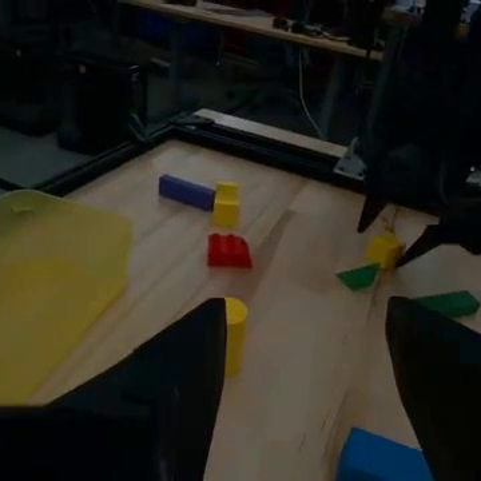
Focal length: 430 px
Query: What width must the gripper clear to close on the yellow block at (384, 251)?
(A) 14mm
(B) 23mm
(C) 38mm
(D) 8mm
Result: C
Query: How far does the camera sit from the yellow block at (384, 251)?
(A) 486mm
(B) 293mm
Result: A
